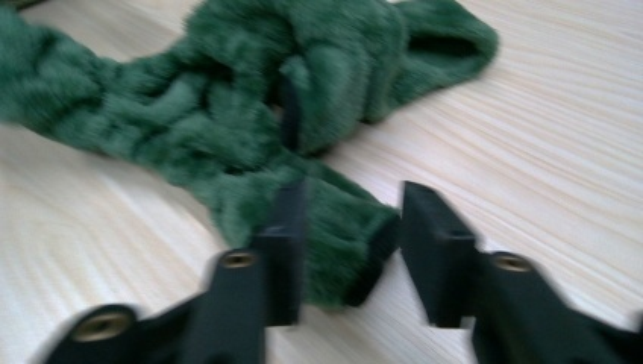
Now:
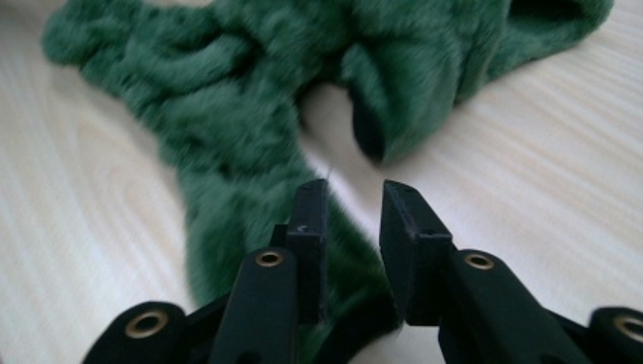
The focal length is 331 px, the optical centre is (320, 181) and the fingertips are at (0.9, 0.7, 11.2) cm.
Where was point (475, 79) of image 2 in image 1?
[381, 93]
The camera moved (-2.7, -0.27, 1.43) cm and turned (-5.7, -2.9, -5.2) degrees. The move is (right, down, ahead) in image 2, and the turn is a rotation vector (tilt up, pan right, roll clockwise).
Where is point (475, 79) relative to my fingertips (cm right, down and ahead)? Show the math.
In image 1: (381, 93)
Lens distortion: small
Without the rotation = (381, 93) rotated by (5.7, 2.9, 5.2) degrees = (410, 62)
Shift in x = 410 - 475 = -65 px
Pixels from centre = 410 - 320 = 90 px
Depth = (focal length * move right - pixels from centre * move ahead) / shift = (331 * (-2.7) - 90 * 1.43) / (-65) = (-893.7 - 128.7) / (-65) = -1022.4 / (-65) = 15.7 cm
Right of the camera = (x - centre x) * depth / focal length = (475 - 320) * 15.7 / 331 = 7.4 cm
Down from the camera = (y - centre y) * depth / focal length = (79 - 181) * 15.7 / 331 = -4.8 cm
From the fingertips = (right, down, depth) - fingertips = (7.4, -4.8, 15.7) - (0.9, 0.7, 11.2) = (6.5, -5.5, 4.5) cm
Between the fingers? no
